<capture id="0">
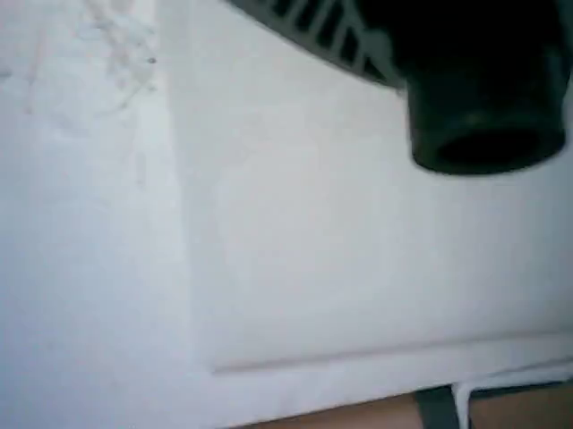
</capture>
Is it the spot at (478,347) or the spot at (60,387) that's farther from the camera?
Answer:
spot at (60,387)
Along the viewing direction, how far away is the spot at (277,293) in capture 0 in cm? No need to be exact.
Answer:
31
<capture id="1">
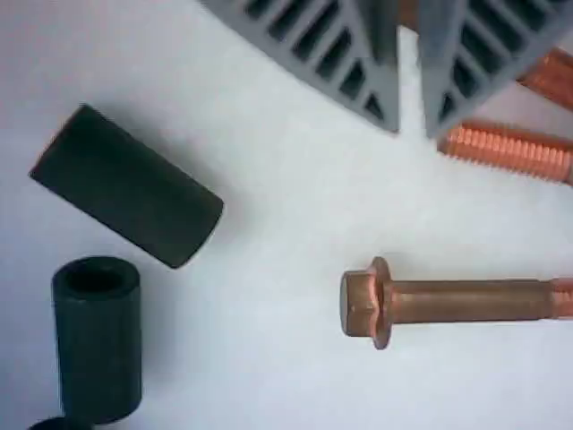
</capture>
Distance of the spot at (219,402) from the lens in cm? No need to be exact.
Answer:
16
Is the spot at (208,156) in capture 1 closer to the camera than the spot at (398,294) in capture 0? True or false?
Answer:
true
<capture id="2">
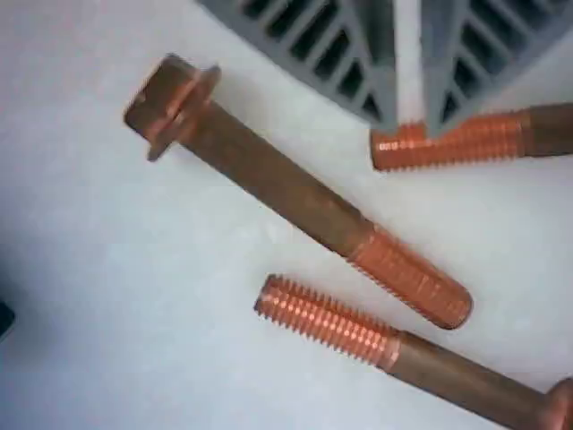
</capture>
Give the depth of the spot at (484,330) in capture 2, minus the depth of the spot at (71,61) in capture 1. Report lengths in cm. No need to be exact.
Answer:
-4
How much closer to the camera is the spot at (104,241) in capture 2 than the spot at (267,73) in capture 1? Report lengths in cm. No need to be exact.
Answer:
5
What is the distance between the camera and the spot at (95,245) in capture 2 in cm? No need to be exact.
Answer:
18
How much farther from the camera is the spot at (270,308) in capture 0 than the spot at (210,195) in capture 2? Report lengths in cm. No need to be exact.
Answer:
13
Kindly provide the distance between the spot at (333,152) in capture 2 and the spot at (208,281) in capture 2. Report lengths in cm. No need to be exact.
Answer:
8
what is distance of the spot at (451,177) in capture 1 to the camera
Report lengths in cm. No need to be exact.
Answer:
20
